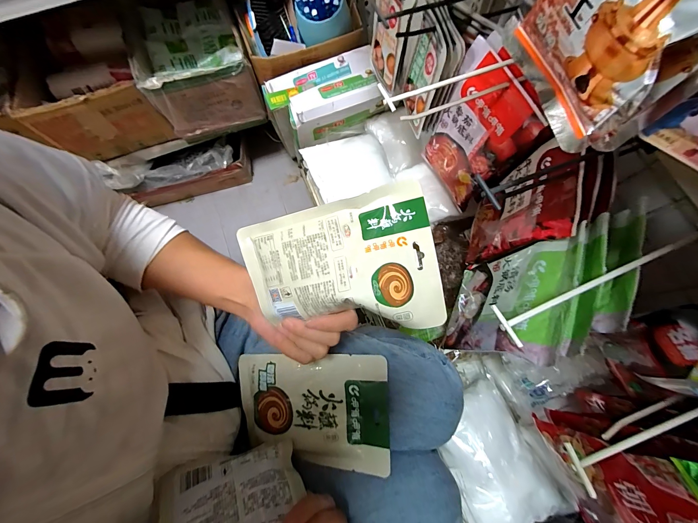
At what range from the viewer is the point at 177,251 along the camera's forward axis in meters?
0.32

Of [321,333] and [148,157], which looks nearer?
[321,333]

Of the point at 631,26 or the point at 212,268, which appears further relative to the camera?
the point at 212,268

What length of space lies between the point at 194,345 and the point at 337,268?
0.691 ft

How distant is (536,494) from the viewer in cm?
48.4

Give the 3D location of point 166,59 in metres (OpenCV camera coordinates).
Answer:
(-0.427, -0.473, 0.693)

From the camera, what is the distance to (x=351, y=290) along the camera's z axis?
0.25m

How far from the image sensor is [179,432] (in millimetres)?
301

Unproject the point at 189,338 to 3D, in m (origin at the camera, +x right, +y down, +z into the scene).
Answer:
(-0.188, 0.091, 0.348)

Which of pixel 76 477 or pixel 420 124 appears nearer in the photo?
pixel 76 477

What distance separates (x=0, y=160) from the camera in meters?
0.21

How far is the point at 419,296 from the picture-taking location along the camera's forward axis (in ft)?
0.83

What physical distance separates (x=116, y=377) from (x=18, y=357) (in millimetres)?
73

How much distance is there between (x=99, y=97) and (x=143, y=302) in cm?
53.1

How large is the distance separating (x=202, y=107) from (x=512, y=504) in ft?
3.18

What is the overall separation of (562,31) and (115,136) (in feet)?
2.82

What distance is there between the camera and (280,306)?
291 millimetres

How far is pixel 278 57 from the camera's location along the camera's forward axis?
2.076 ft

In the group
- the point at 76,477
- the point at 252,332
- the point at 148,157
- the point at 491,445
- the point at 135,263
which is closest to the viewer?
the point at 76,477

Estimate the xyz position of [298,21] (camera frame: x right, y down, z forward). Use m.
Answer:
(-0.110, -0.521, 0.643)

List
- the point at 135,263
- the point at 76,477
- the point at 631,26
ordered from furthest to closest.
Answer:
the point at 135,263 > the point at 76,477 > the point at 631,26

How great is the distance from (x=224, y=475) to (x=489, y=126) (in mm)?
531

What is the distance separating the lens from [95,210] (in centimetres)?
28.0
